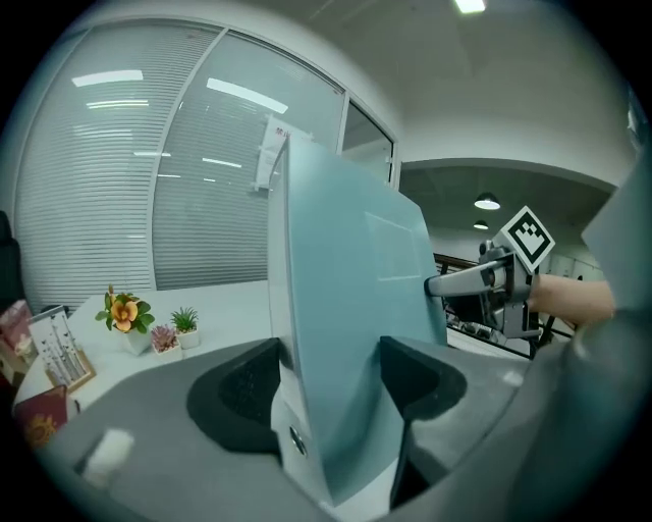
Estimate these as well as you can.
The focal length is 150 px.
Input: Range to the spot at pixel (267, 170)? Give it in millimetres. Roughly is fine. Return JSON.
Output: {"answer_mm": 771}
Input: How far is the spot at pixel (234, 267) from me, looking through this camera? Give it in millimetres. Roughly is fine. Return JSON.
Output: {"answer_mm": 805}
Input: Give a pixel on any box, and its distance along the optical axis in millimetres. Return JSON.
Output: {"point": [346, 337], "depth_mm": 79}
